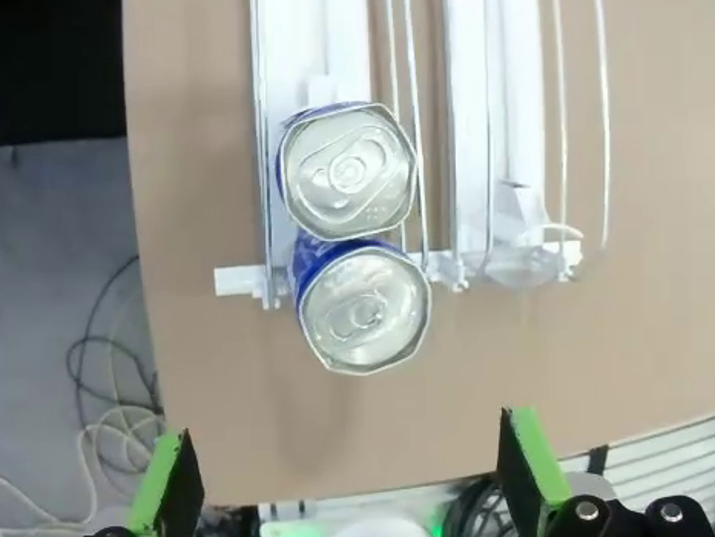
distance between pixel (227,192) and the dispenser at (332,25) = 5 inches
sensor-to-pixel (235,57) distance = 12 inches
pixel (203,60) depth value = 12 inches
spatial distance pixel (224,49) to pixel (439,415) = 11 inches
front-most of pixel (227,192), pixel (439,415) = pixel (227,192)
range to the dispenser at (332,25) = 12 inches
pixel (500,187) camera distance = 13 inches
